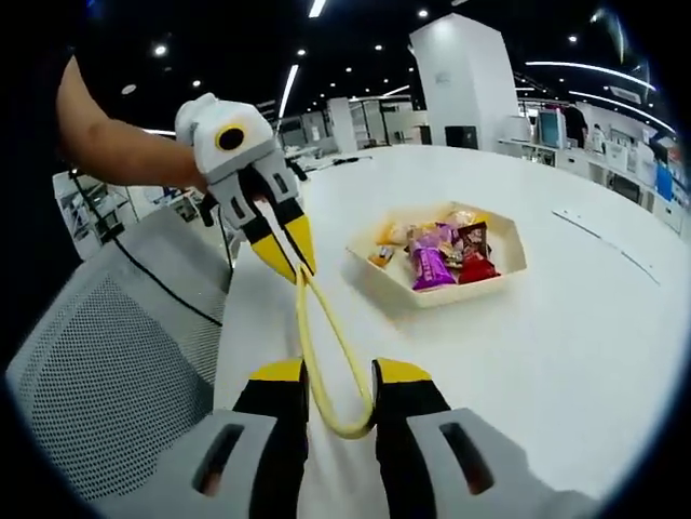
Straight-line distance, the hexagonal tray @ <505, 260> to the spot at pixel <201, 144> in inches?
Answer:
A string stretched from the hexagonal tray @ <505, 260> to the spot at pixel <201, 144> would measure 13.0 in.
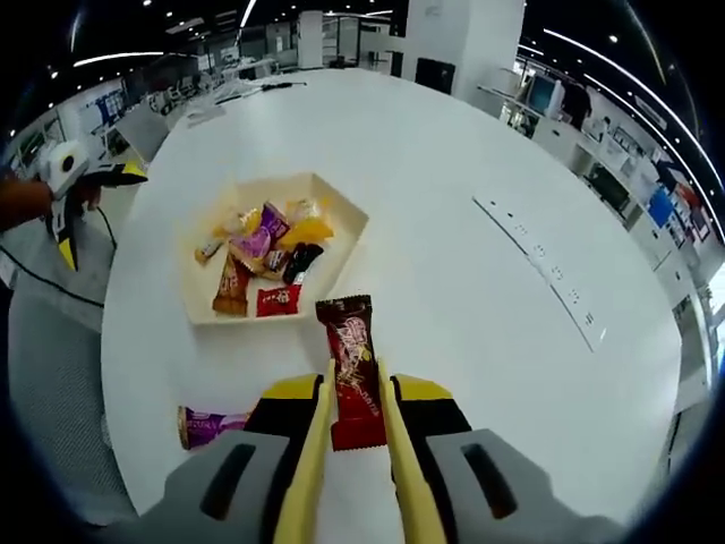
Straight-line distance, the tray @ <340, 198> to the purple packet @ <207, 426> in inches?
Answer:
A string stretched from the tray @ <340, 198> to the purple packet @ <207, 426> would measure 10.3 in.
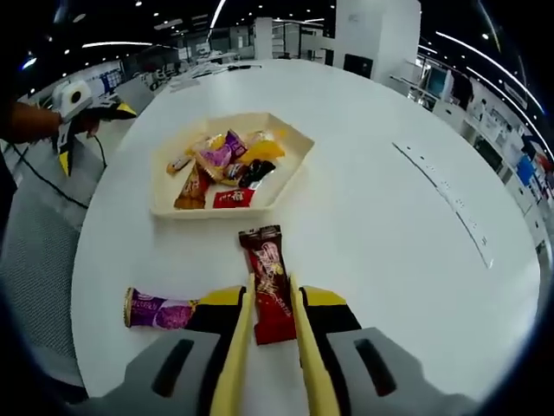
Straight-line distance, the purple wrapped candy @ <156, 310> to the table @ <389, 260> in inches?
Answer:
A string stretched from the purple wrapped candy @ <156, 310> to the table @ <389, 260> would measure 8.5 in.
